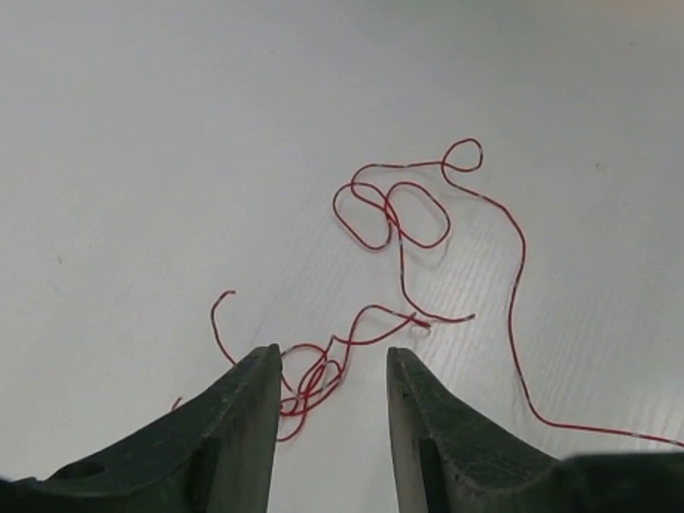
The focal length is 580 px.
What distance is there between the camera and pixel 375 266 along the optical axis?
0.313 m

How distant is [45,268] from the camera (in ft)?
1.123

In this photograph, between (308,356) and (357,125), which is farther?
(357,125)

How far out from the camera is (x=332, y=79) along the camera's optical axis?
0.374 m

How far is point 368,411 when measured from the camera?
280mm

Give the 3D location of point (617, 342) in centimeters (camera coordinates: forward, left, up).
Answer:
(27.7, -13.5, -4.2)

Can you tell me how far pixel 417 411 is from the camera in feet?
0.319

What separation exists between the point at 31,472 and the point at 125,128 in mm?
212

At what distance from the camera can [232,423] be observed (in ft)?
0.319

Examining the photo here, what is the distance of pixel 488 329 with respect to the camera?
0.289 meters

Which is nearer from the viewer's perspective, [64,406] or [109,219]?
[64,406]

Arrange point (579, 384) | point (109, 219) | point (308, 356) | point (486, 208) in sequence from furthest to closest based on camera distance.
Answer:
point (109, 219)
point (486, 208)
point (308, 356)
point (579, 384)

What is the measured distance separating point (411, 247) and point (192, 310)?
12.3 cm

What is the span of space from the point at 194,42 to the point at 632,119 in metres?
0.284

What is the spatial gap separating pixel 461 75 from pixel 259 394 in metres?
0.291

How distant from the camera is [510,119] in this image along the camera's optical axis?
1.123ft

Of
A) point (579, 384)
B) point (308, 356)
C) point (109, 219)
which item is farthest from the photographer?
point (109, 219)

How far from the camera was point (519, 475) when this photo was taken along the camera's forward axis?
0.225 ft

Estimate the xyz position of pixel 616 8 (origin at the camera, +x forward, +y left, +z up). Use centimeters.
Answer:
(36.8, -17.2, 15.5)

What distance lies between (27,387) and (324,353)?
16.3 cm

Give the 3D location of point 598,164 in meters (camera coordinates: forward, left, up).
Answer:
(0.322, -0.142, 0.051)

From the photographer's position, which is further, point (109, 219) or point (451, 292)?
point (109, 219)

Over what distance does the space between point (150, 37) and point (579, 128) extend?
28.9cm
